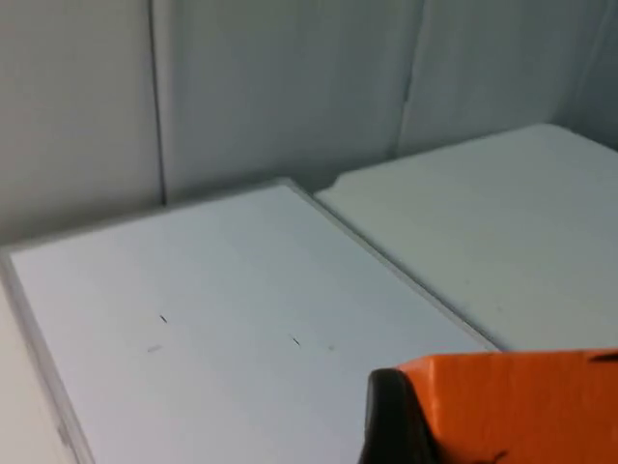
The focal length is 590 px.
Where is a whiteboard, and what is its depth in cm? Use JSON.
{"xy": [217, 331], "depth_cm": 58.9}
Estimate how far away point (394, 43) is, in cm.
84.8
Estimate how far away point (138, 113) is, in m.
0.70
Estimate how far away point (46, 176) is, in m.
0.69
